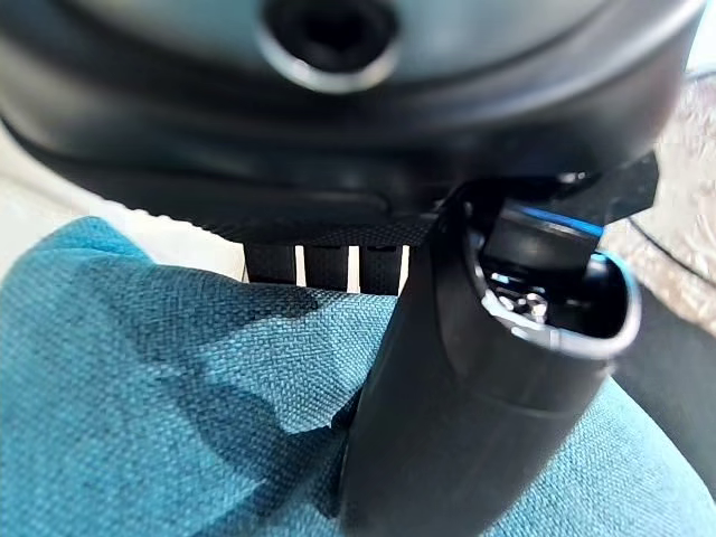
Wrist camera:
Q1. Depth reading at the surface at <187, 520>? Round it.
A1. 7 cm

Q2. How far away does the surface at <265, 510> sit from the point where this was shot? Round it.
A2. 8 cm

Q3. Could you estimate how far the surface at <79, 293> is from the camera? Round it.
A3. 9 cm

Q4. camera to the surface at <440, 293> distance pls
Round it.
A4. 6 cm

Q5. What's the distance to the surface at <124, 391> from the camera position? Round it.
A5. 8 cm

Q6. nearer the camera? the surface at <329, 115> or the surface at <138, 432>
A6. the surface at <329, 115>

